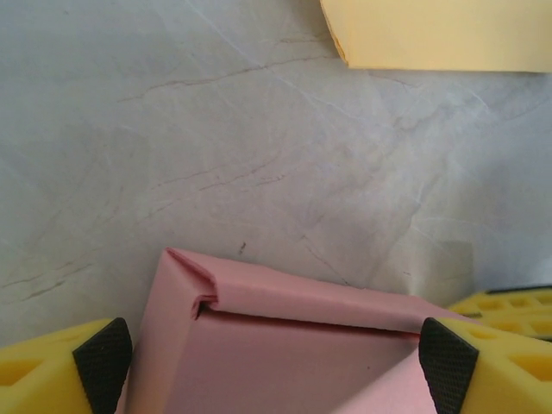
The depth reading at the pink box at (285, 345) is 8.4 centimetres.
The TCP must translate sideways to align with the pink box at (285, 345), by 0.3 centimetres to the right.
